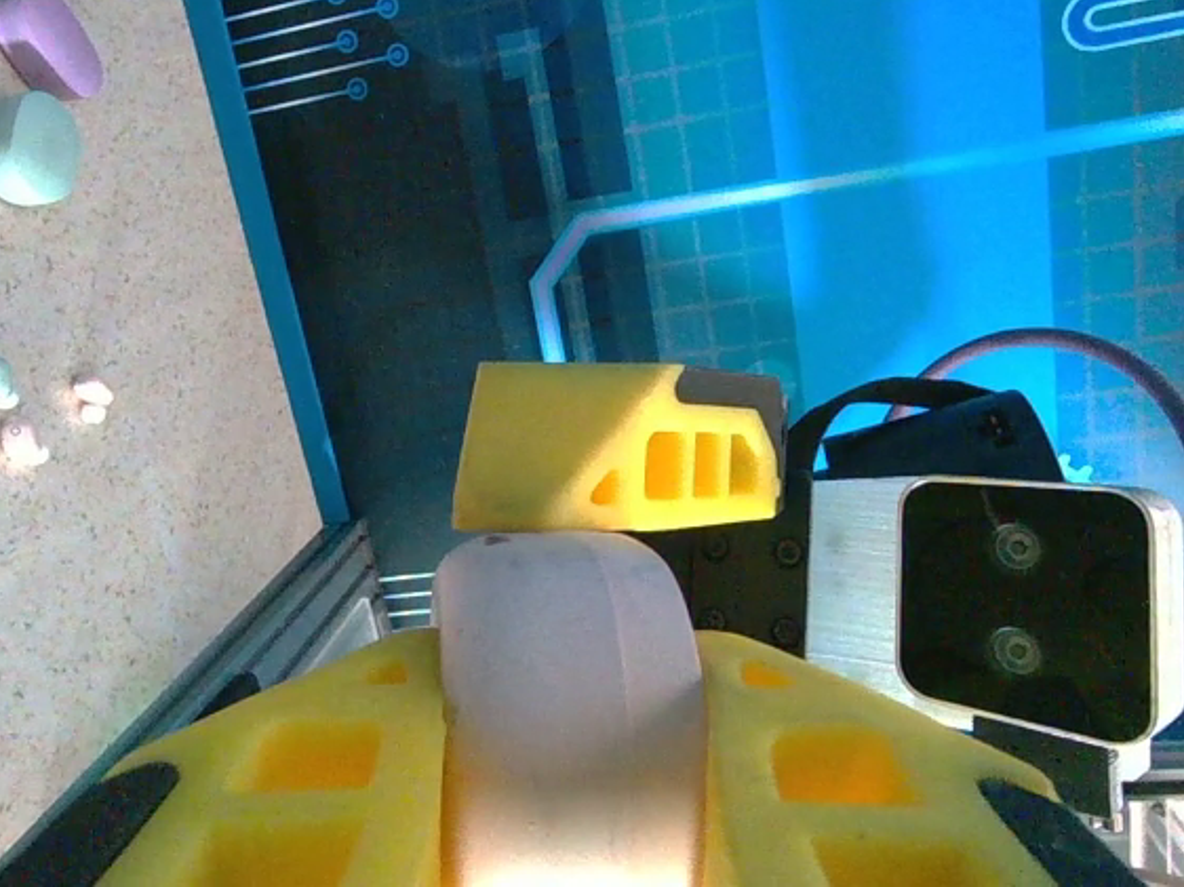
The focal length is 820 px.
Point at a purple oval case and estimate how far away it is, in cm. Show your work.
Location: (43, 38)
Opposite edges: (14, 67), (79, 23)
Apparent size = sqrt((79 - 14)^2 + (67 - 23)^2) = 78 px
Real size ≈ 4.1 cm
Distance from the camera = focal length * real size / apparent size = 820 * 4.1 / 78 = 43.1 cm
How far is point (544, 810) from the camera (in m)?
0.07
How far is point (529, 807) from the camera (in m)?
0.07
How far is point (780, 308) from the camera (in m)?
0.65
